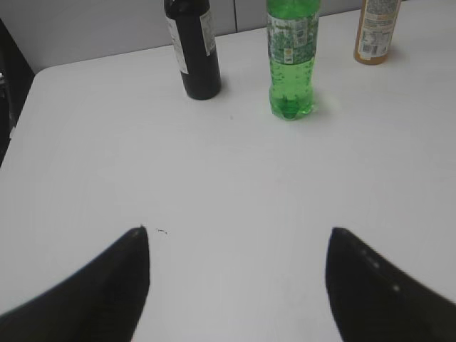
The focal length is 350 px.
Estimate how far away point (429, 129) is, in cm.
45.1
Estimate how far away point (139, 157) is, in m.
0.476
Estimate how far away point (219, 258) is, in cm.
36.7
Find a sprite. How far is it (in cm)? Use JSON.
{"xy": [291, 63], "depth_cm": 42.3}
